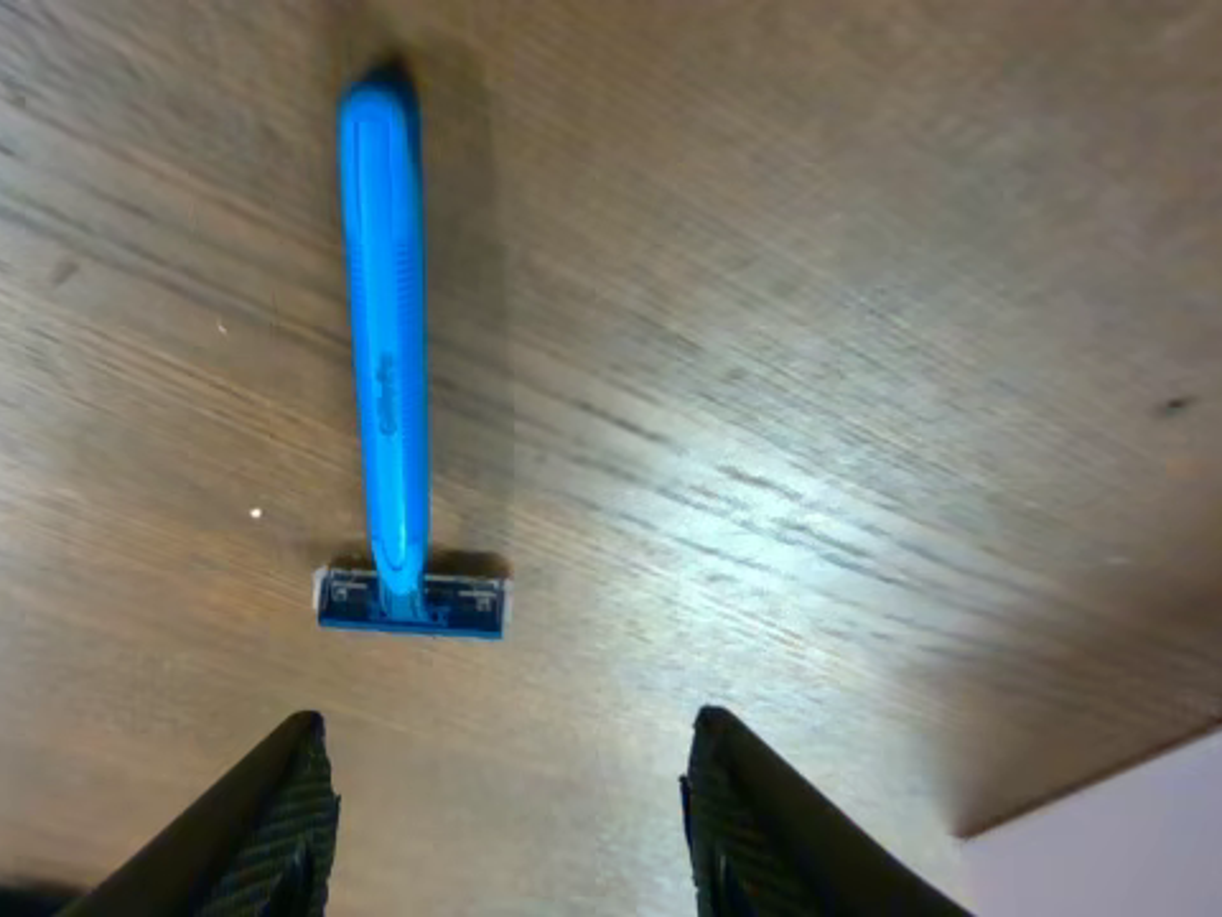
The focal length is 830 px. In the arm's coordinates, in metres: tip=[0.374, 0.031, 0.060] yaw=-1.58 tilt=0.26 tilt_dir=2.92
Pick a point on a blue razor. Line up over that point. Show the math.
Blue razor: pixel (380, 357)
Where the gripper would land: (537, 397)
Offset right in the image: about -0.025 m
Offset up in the image: about 0.014 m
Image right, in the arm's axes = (cos(yaw), sin(yaw)) = (cos(-1.58), sin(-1.58)) = (-0.009, -1.000)
Image up, in the arm's axes = (-sin(yaw), cos(yaw)) = (1.000, -0.009)
Move = offset right * image right + offset up * image up = -0.025 * (-0.009, -1.000) + 0.014 * (1.000, -0.009) = (0.014, 0.025) m
Target = tip + move = (0.374, 0.031) + (0.014, 0.025) = (0.388, 0.056) m
Distance to move = sqrt(0.014^2 + 0.025^2) = 0.029 m
Lined up already (within 0.02 m)? 0.029 >= 0.02, so no
